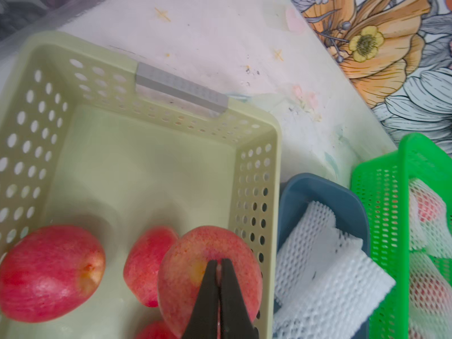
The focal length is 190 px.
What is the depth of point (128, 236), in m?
0.20
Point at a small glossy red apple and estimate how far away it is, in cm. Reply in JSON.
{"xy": [209, 243], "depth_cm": 9.9}
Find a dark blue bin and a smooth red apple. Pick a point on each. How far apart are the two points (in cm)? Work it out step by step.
Dark blue bin: at (307, 187), depth ~ 27.0 cm
Smooth red apple: at (52, 267), depth ~ 12.9 cm
Gap across the image ~ 23.9 cm
Depth gap = 27.0 - 12.9 = 14.1 cm
Distance = sqrt(gap across the image**2 + depth gap**2) = sqrt(23.9**2 + 14.1**2) = 27.7 cm
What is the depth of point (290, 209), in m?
0.29
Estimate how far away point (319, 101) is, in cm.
36.9
